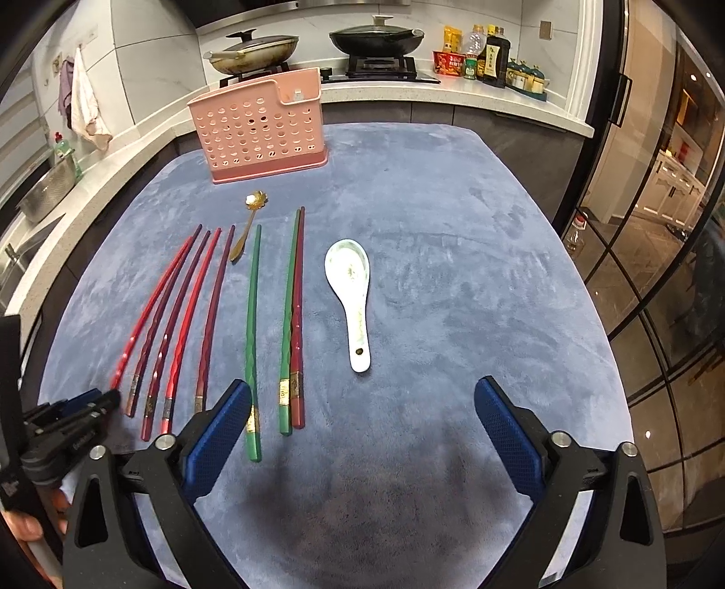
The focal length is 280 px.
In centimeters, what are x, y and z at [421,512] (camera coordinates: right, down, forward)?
(3.5, 12.9, 13.7)

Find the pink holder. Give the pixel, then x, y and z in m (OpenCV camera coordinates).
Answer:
(263, 132), at (-0.138, -0.236, 0.313)

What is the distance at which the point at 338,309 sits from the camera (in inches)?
8.99

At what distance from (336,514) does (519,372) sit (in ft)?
0.542

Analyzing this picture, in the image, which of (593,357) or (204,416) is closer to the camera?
(204,416)

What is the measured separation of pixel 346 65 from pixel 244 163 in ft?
3.116

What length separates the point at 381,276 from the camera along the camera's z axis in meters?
0.246

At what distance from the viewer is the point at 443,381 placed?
0.189m

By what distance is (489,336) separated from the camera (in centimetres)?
20.8

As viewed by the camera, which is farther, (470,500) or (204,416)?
(470,500)

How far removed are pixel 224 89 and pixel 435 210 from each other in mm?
362

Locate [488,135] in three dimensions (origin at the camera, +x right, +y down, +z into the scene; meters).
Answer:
(0.367, -0.501, 0.664)

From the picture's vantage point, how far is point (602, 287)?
1239 mm

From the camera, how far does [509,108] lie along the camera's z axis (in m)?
0.570

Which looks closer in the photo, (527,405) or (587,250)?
(527,405)

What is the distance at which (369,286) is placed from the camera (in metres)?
0.240

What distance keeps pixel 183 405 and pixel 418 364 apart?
0.188m

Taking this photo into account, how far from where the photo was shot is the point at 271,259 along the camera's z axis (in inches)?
10.40
